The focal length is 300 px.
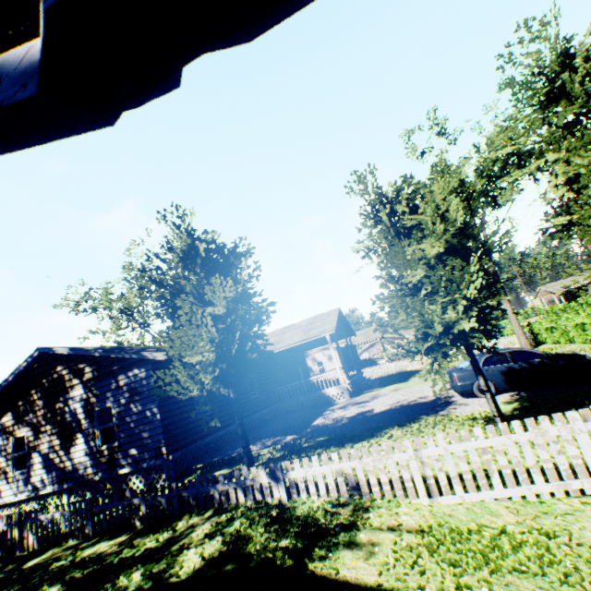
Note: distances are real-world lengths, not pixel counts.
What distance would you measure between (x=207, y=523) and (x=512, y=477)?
5843mm

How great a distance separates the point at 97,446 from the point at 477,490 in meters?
12.9

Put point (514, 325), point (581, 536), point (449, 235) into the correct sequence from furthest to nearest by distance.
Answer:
point (514, 325) → point (449, 235) → point (581, 536)

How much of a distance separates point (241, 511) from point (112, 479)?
26.7ft

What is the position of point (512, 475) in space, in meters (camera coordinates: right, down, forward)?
(3.71, 3.07, 5.06)

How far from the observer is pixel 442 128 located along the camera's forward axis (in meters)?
25.5

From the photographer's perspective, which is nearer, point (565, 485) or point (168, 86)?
point (168, 86)

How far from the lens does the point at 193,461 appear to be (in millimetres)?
11984

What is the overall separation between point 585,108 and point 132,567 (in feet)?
42.7

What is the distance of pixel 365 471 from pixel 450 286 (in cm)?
442

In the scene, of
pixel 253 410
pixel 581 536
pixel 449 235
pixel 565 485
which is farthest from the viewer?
pixel 253 410

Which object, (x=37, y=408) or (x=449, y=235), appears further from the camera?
(x=37, y=408)

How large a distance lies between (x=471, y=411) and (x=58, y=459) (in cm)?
1596

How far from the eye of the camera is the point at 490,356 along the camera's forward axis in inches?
457

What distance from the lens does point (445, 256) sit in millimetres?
6777

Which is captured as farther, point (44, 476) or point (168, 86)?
point (44, 476)

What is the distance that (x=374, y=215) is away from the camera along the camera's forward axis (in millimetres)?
8219

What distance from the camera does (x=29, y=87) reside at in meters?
0.53

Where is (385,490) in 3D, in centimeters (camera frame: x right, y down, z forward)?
(171, 371, 561)

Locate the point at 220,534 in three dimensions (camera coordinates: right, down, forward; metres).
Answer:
(-1.41, 4.46, 5.52)

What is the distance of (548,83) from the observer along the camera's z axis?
722cm

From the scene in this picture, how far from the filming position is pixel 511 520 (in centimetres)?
465

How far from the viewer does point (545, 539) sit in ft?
13.6
